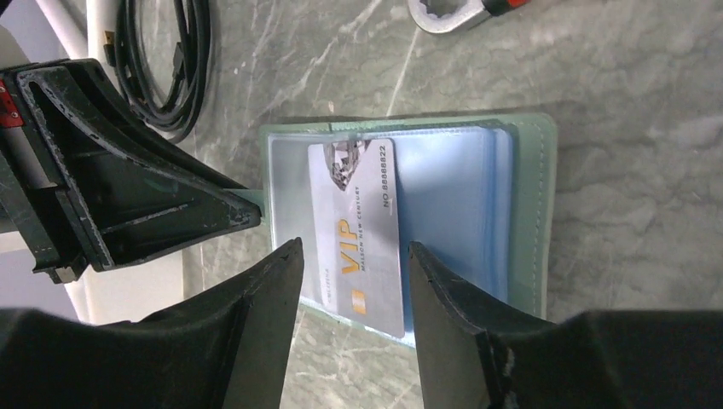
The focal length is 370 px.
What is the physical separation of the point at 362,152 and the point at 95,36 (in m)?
0.341

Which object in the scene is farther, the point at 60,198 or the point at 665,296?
the point at 60,198

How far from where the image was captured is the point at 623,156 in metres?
0.104

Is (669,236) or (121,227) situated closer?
(669,236)

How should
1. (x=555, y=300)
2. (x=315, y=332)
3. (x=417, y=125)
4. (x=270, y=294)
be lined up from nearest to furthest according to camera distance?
1. (x=270, y=294)
2. (x=555, y=300)
3. (x=417, y=125)
4. (x=315, y=332)

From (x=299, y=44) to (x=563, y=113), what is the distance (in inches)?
5.27

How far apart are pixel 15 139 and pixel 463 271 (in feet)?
0.636

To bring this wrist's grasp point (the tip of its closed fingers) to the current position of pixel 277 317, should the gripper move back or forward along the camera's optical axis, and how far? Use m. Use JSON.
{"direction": "back", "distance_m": 0.042}

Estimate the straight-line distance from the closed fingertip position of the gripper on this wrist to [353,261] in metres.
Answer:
0.025

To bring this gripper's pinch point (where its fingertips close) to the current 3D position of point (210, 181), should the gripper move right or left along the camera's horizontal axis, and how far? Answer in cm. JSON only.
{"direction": "left", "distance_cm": 8.2}

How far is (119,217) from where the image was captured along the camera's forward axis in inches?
7.55

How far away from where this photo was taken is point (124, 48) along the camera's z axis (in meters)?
0.341

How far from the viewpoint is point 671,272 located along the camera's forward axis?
0.101 m

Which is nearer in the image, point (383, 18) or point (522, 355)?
point (522, 355)

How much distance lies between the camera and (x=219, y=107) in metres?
0.259

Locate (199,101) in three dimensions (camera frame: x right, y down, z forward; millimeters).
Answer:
(-118, -71, 257)

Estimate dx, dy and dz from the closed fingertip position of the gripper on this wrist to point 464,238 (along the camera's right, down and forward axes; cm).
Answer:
(4.0, -0.6, -1.7)

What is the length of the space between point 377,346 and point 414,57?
13.9 cm

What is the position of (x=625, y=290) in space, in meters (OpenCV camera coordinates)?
(0.077, 0.026, 0.110)

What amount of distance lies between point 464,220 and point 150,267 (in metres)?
0.310

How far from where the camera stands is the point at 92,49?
0.350m

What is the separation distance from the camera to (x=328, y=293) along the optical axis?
0.190 meters

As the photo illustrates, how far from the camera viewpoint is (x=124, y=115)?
0.197 meters

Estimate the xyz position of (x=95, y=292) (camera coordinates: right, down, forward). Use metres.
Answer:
(-0.222, 0.073, 0.299)

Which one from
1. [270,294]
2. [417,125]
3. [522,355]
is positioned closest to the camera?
[522,355]

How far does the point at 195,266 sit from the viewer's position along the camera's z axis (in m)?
0.341

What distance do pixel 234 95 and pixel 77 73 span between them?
8.3 cm
